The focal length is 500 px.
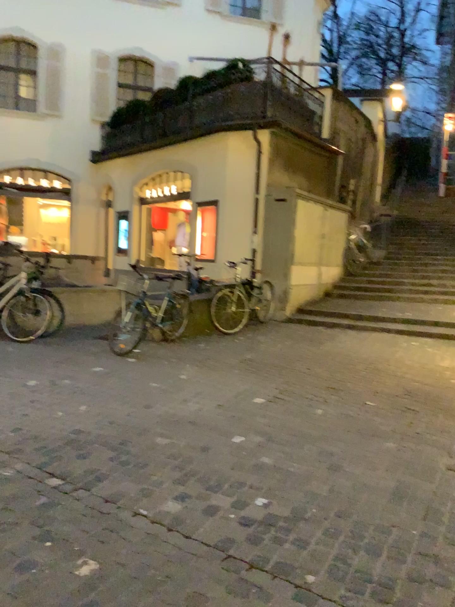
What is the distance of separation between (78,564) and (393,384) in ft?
11.6

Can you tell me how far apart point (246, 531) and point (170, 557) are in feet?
1.31

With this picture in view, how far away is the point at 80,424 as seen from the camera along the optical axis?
3.64 m

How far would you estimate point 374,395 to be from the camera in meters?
4.47

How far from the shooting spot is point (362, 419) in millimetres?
3896

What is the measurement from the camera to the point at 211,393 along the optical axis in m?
4.43

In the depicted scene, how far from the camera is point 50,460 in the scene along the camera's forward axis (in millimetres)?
3062

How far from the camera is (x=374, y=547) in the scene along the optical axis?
2.31 meters

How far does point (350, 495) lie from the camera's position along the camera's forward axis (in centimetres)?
276

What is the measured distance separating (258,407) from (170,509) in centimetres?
165

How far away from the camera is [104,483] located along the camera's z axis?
2.80 m

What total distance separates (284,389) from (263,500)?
198 cm

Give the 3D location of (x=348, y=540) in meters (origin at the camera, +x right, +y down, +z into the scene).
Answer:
(0.57, 1.14, 2.36)

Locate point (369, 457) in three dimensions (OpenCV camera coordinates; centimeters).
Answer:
(92, 104, 324)

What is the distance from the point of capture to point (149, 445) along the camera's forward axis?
3.32m

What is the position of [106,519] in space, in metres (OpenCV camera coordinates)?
(-0.59, 1.09, 2.45)
